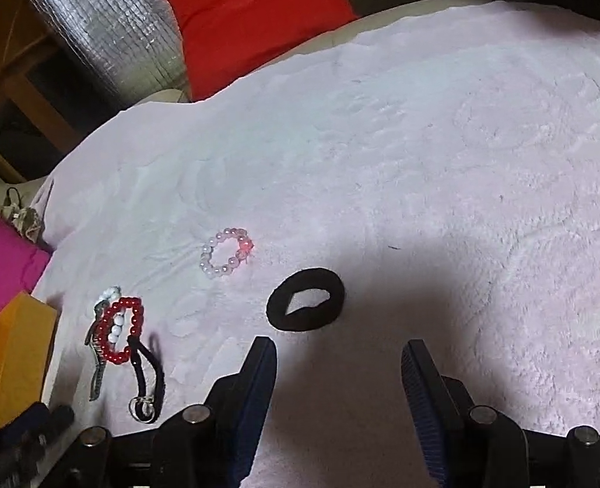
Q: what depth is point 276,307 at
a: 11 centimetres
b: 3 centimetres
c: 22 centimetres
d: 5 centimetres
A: c
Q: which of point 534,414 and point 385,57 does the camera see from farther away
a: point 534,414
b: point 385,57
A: b
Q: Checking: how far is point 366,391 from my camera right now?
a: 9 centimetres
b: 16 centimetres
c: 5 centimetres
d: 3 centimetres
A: b
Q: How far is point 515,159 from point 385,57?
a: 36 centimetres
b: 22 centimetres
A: b
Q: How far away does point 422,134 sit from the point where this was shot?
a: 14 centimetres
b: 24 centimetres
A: b
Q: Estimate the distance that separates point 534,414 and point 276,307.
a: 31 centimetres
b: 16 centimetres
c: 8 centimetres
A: b
